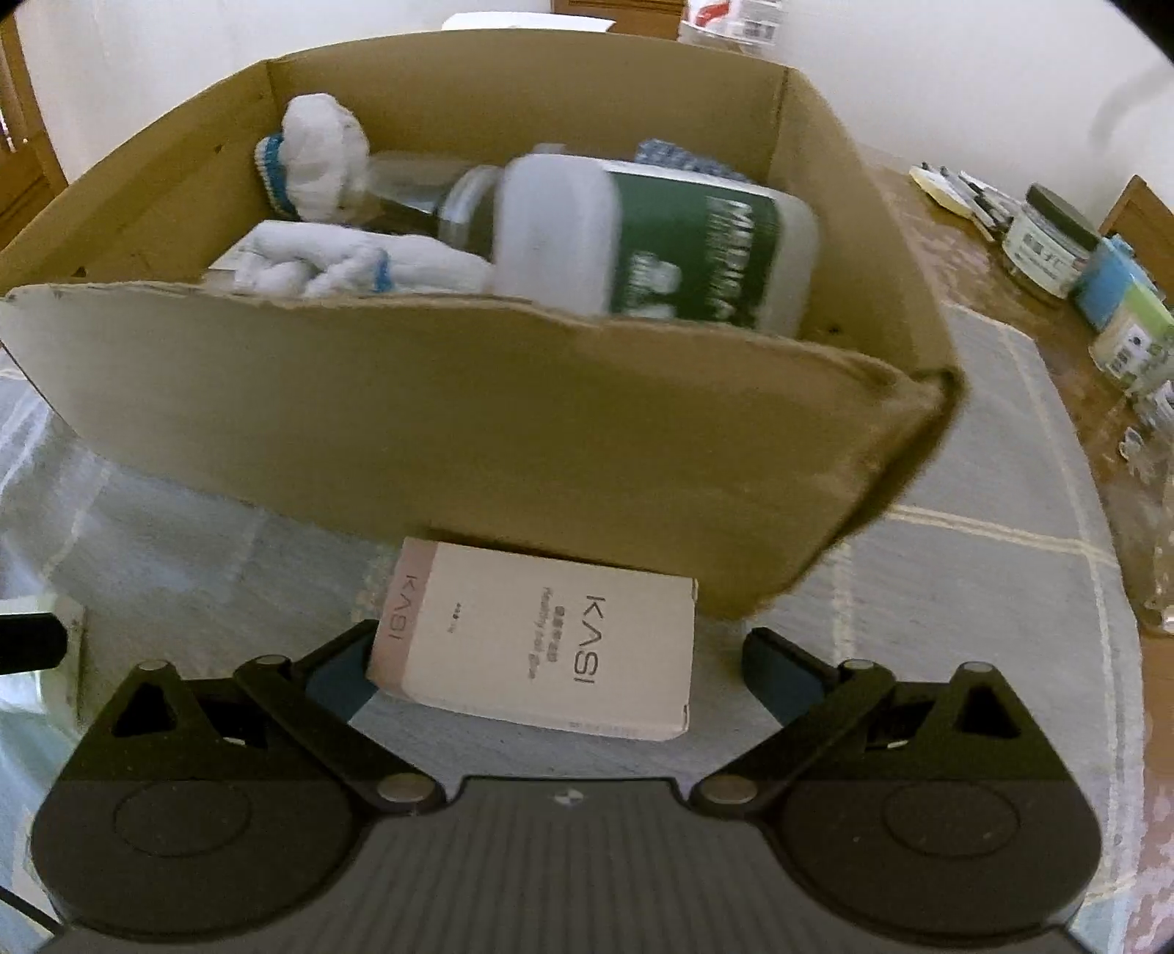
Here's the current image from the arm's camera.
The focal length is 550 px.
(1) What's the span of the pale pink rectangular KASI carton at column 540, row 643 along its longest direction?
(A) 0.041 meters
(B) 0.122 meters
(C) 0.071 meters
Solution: (C)
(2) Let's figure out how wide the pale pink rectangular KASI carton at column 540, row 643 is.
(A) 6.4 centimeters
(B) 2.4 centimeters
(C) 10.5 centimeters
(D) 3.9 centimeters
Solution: (D)
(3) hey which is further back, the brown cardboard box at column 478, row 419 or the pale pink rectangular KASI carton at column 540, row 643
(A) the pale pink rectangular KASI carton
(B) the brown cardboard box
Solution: (A)
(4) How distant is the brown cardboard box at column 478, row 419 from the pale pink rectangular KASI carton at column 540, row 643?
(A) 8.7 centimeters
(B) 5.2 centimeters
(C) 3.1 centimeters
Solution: (B)
